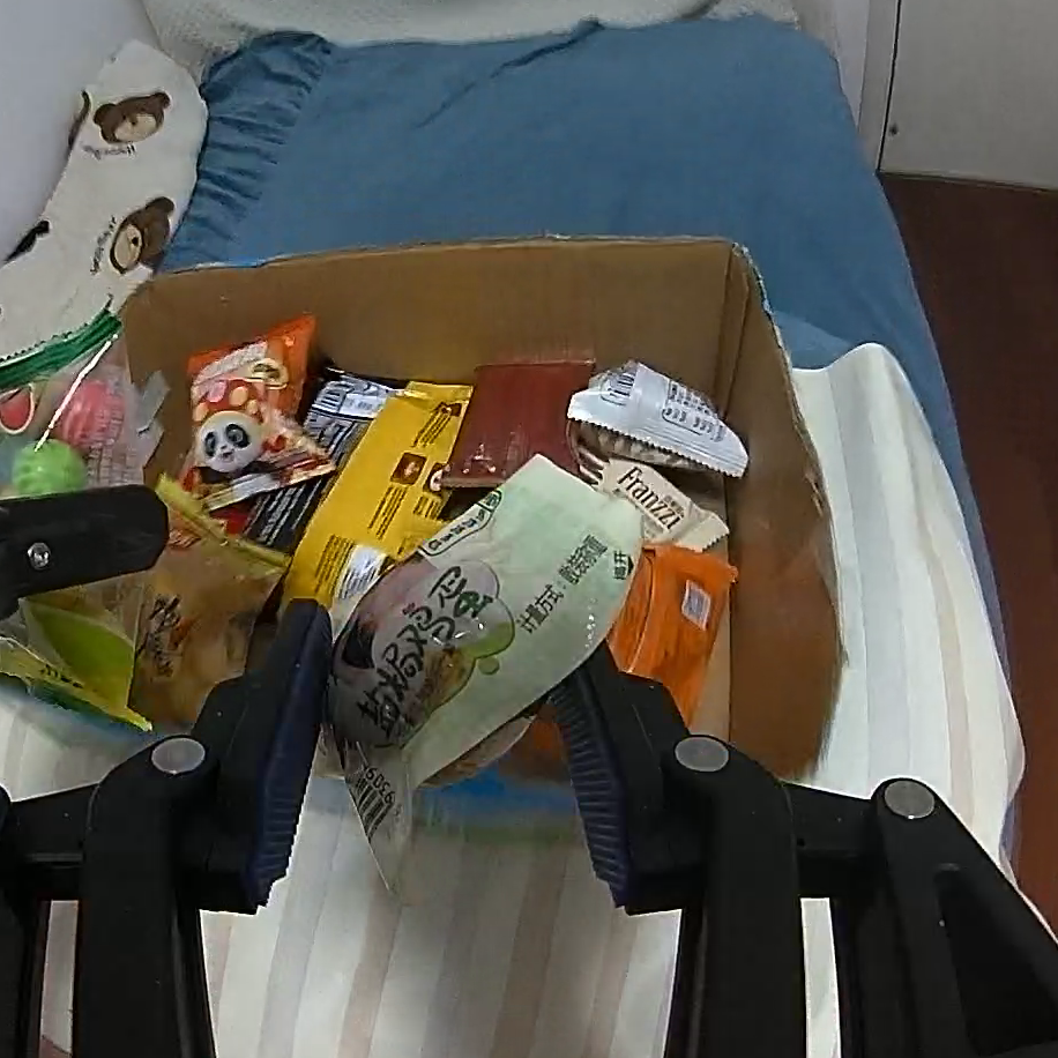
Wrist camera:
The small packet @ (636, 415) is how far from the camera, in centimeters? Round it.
Roughly 31 cm.
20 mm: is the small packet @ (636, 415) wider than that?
Yes.
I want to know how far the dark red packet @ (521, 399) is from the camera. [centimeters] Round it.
Roughly 36 cm.
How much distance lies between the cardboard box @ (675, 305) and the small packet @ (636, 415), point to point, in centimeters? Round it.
Roughly 7 cm.
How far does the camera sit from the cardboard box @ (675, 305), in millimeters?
Roughly 341 mm.
